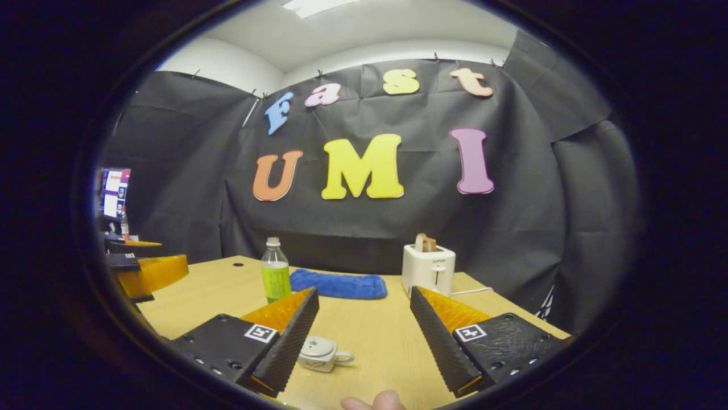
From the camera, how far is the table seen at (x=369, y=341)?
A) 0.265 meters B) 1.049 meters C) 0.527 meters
A
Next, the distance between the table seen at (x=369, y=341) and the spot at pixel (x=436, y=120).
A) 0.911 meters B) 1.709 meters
A
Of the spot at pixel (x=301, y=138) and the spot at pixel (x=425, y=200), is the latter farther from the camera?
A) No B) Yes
A
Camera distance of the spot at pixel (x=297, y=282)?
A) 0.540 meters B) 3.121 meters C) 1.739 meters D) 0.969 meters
A
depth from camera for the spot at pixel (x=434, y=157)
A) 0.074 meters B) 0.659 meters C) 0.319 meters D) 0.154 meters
B
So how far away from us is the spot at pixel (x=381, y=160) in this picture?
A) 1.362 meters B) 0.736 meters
B
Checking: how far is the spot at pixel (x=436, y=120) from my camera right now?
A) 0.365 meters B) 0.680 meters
B
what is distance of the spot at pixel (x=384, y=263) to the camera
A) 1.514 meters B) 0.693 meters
B
